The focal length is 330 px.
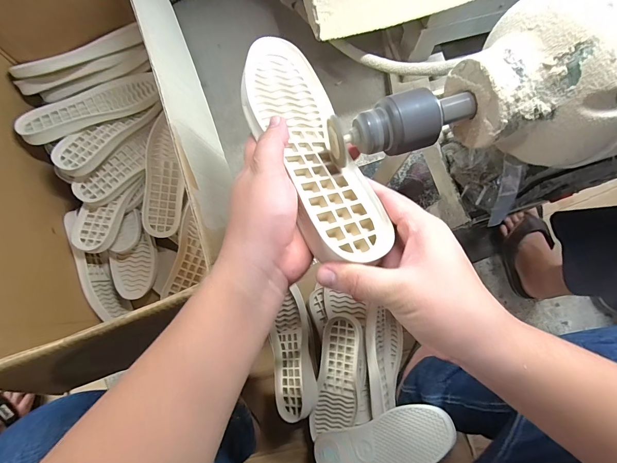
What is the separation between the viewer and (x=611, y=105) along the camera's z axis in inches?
10.74

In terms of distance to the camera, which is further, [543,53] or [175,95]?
[175,95]

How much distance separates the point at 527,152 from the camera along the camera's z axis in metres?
0.34

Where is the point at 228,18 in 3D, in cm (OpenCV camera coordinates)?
(-23.1, -61.4, 95.1)

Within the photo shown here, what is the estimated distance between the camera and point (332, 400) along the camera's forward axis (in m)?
0.69

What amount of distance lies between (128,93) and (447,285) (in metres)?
0.73

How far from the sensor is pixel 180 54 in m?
0.57

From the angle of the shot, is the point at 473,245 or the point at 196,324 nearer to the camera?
the point at 196,324

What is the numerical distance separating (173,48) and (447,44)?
0.70 m

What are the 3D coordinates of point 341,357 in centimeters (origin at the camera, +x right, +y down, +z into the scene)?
(6.8, 25.6, 67.2)

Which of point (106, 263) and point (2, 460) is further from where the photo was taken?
point (106, 263)

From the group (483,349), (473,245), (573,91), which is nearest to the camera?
(483,349)

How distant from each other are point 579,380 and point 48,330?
659mm

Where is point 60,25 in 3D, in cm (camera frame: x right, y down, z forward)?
(-49.7, -41.3, 66.0)

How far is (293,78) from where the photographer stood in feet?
1.26

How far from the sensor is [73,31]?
68.5 cm

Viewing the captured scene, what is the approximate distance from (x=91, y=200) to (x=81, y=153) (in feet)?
0.31

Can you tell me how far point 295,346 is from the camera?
0.69 metres

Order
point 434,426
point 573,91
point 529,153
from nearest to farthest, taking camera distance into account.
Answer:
point 573,91 → point 529,153 → point 434,426

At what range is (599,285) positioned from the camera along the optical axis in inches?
22.83

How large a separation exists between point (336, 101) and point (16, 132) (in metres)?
0.71

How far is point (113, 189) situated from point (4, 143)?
0.597 feet

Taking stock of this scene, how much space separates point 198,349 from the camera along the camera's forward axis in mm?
225
